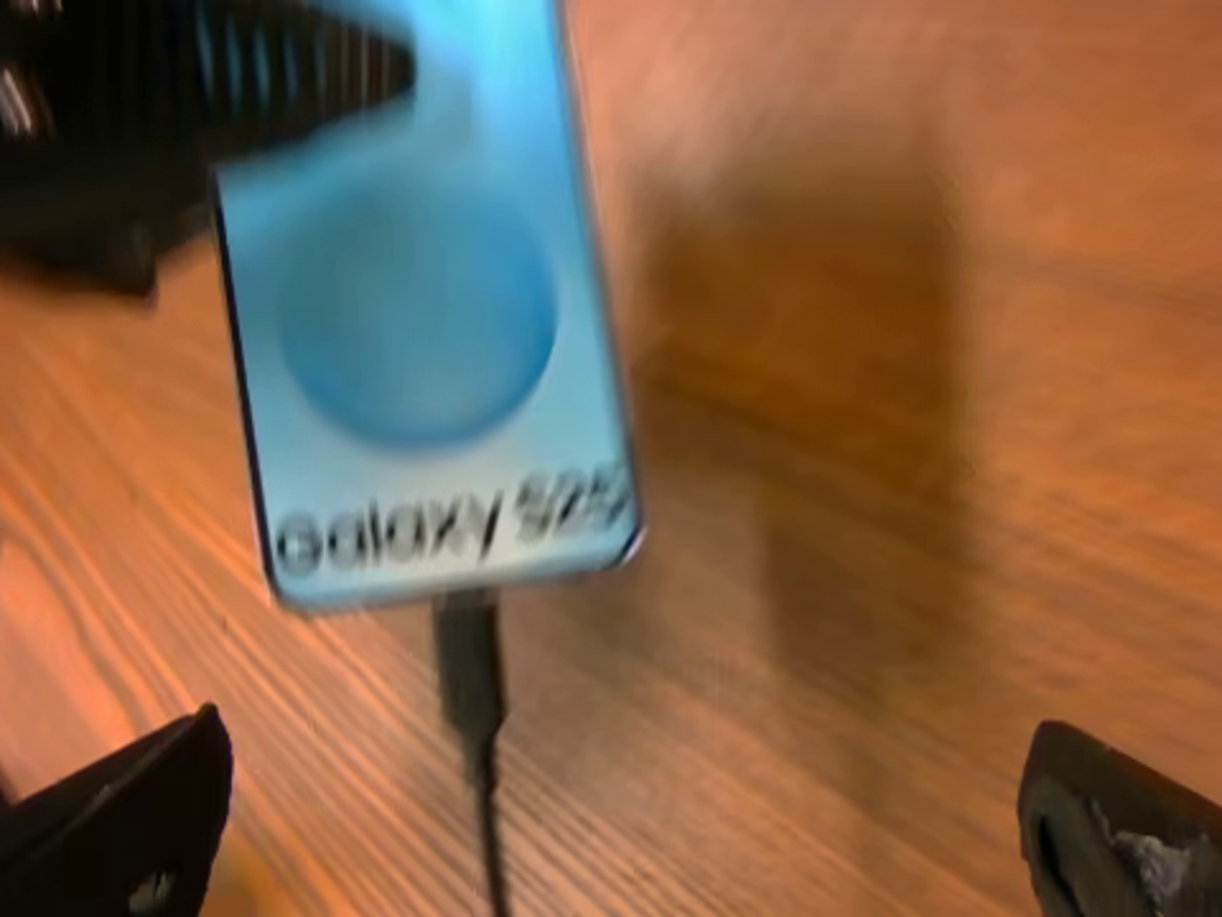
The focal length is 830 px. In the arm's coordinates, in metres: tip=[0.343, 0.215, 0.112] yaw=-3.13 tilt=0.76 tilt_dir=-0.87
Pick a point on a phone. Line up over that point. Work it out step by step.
Phone: pixel (411, 255)
Where the gripper would land: (894, 661)
Offset right in the picture ≈ -0.054 m
Offset up in the picture ≈ 0.076 m
Picture right, in the arm's axes = (cos(yaw), sin(yaw)) = (cos(-3.13), sin(-3.13)) = (-1.000, -0.012)
Picture up, in the arm's axes = (-sin(yaw), cos(yaw)) = (0.012, -1.000)
Move = offset right × picture right + offset up × picture up = -0.054 × (-1.000, -0.012) + 0.076 × (0.012, -1.000) = (0.055, -0.075) m
New position = tip + move = (0.343, 0.215) + (0.055, -0.075) = (0.398, 0.140) m
Length of the move = √(0.055² + (-0.075)²) = 0.093 m
Already lined up (within 0.02 m)? 0.093 ≥ 0.02, so no
